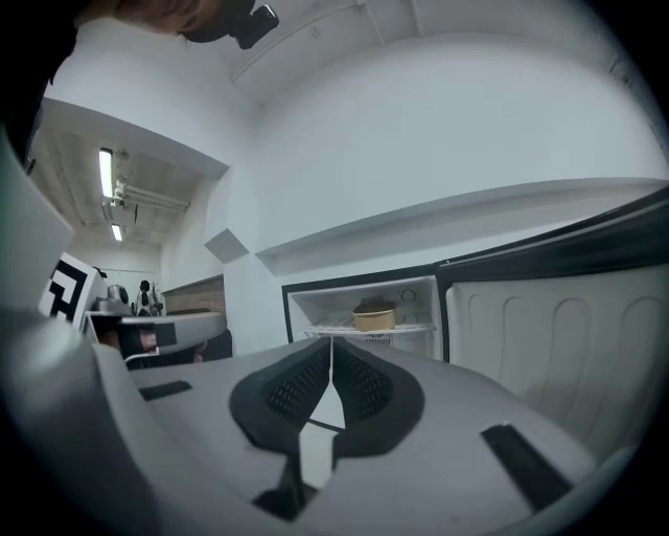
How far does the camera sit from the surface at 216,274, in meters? about 1.210 m
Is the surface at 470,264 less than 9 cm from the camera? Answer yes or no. no
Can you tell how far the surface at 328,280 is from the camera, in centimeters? about 38.2 cm
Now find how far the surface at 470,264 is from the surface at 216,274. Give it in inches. about 63.5 in
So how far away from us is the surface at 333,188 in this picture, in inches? about 27.6 in
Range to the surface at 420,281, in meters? about 0.296 m
